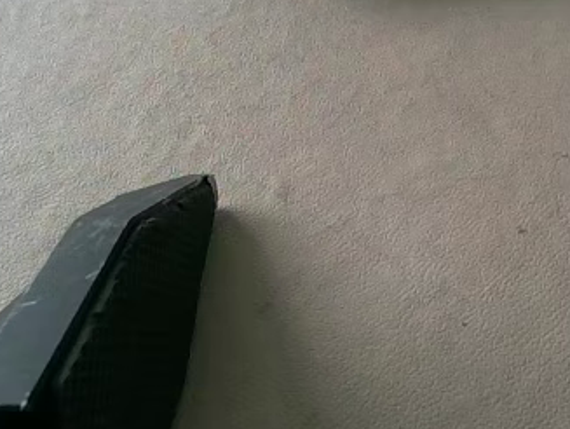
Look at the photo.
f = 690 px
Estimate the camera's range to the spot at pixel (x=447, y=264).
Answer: About 0.102 m
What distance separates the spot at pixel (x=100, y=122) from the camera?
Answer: About 0.119 m
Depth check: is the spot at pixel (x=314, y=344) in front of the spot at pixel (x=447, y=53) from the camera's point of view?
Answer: Yes
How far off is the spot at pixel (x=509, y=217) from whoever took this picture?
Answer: About 0.105 m
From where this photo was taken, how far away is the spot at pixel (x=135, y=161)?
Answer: About 0.115 m
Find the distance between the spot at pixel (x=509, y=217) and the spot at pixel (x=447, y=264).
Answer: About 0.013 m
